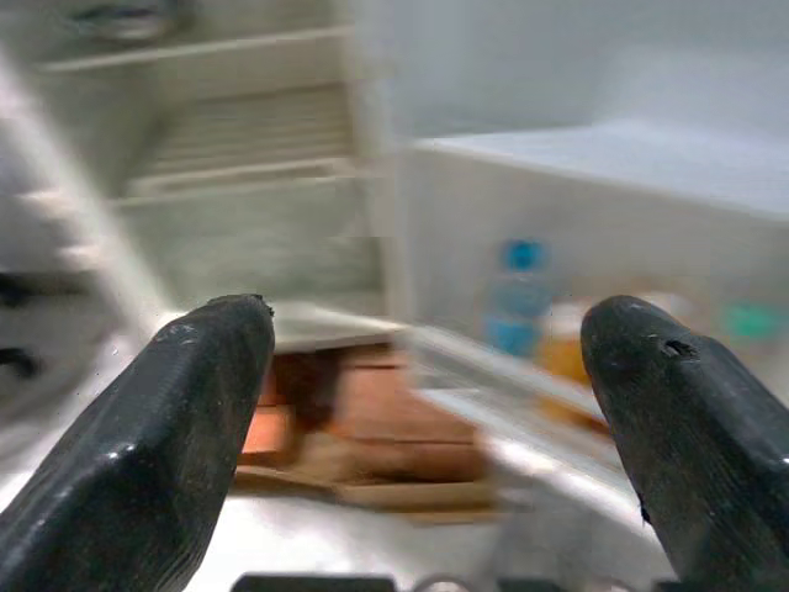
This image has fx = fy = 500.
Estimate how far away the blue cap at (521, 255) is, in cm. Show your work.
True size ~ 3.8 cm
Edges: (503, 255), (544, 255)
Size in the image = 544 - 503 = 41 px
Depth = focal length * true size / size in the image = 500 * 3.8 / 41 = 46.3 cm
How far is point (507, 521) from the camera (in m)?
0.839
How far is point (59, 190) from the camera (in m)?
0.596
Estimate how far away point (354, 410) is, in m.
0.795
